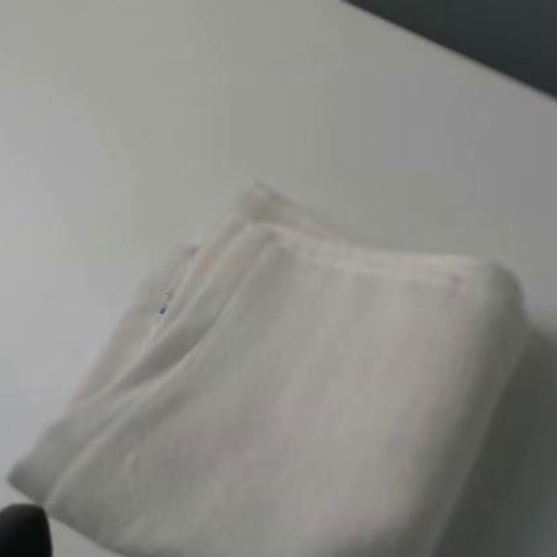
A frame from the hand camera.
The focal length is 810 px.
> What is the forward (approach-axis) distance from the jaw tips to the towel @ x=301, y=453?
Roughly 0.197 metres
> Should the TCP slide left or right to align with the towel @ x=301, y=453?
Left
